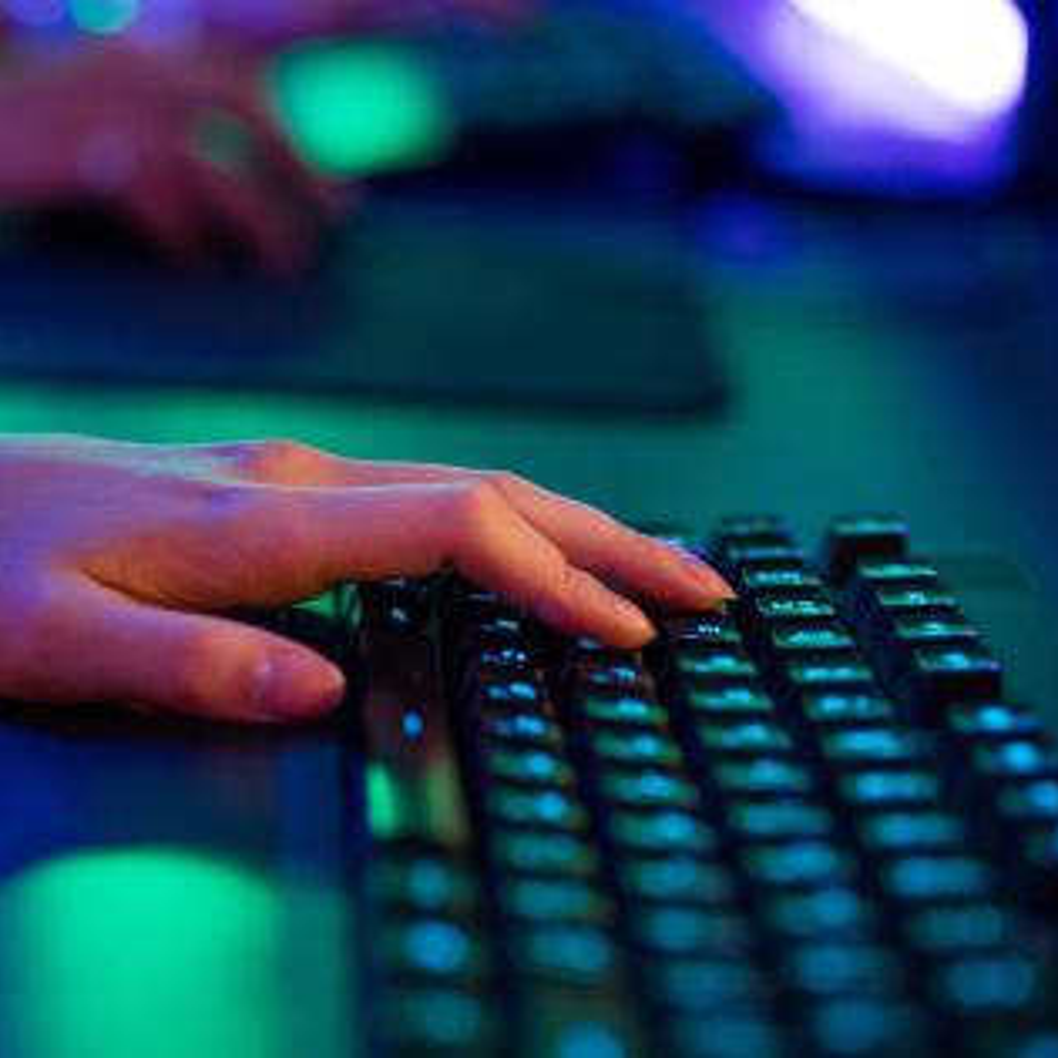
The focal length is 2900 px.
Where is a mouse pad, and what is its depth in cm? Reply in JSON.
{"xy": [149, 314], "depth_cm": 71.7}
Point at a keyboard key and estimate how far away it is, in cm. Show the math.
Pixel: (935, 878)
Endpoints: (881, 878), (992, 878)
Size in pixels = 992 - 881 = 111 px
Real size ≈ 1.6 cm
Distance from the camera = focal length · real size / size in pixels = 2900 · 1.6 / 111 = 41.8 cm
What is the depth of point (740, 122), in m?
0.857
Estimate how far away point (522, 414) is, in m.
0.647
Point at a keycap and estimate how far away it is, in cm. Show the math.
Pixel: (797, 864)
Endpoints: (747, 864), (854, 864)
Size in pixels = 854 - 747 = 107 px
Real size ≈ 1.5 cm
Distance from the camera = focal length · real size / size in pixels = 2900 · 1.5 / 107 = 40.7 cm
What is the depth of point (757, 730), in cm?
44.8
